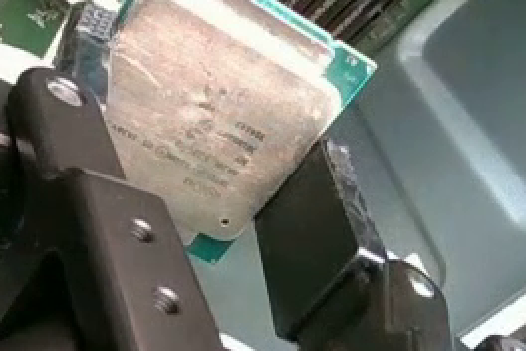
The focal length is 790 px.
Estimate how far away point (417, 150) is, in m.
0.248
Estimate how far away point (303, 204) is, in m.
0.150
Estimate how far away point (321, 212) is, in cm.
14.4
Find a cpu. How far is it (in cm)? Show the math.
Pixel: (214, 108)
Edge pixels: (110, 46), (295, 164)
Size in pixels = sqrt((295 - 110)^2 + (164 - 46)^2) = 219 px
True size ≈ 4.3 cm
Depth = focal length * true size / size in pixels = 790 * 4.3 / 219 = 15.5 cm
